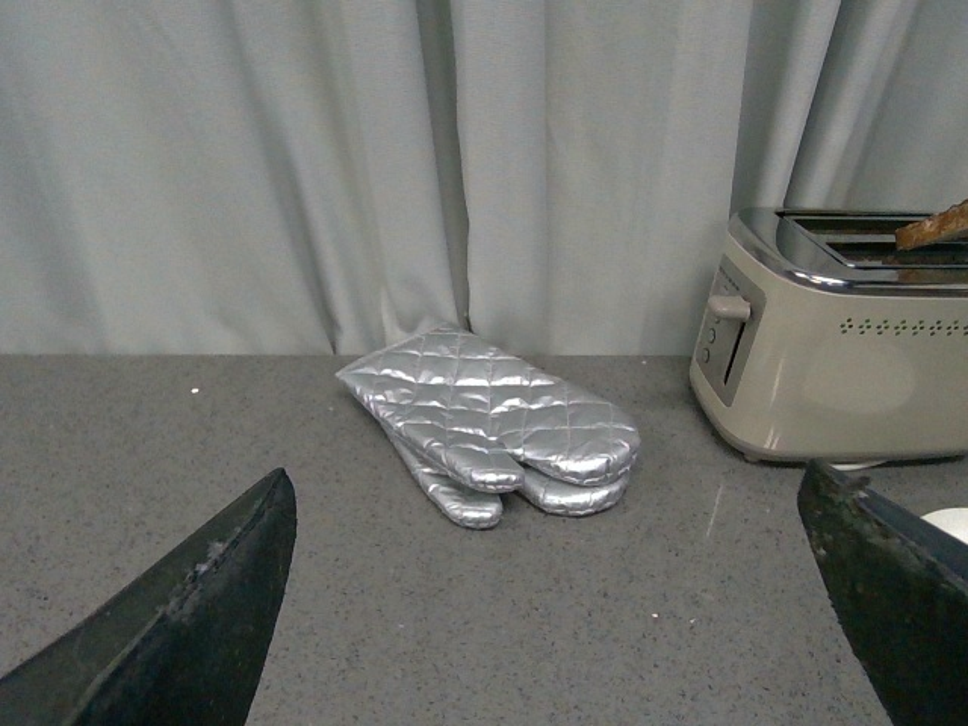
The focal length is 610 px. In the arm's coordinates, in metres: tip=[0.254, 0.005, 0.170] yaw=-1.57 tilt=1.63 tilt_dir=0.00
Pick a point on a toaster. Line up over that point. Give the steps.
Toaster: pixel (832, 351)
Going straight down, the gripper lands: below the picture
Error right in the picture ≈ 0.262 m
Error up in the picture ≈ 0.332 m
Picture right, in the arm's axes = (cos(yaw), sin(yaw)) = (cos(-1.57), sin(-1.57)) = (0.001, -1.000)
Picture up, in the arm's axes = (-sin(yaw), cos(yaw)) = (1.000, 0.001)
Move = error right × picture right + error up × picture up = 0.262 × (0.001, -1.000) + 0.332 × (1.000, 0.001) = (0.332, -0.262) m
Target = tip + move = (0.254, 0.005) + (0.332, -0.262) = (0.586, -0.257) m
Length of the move = √(0.332² + (-0.262)²) = 0.423 m
Already lined up (within 0.02 m)? 0.423 ≥ 0.02, so no
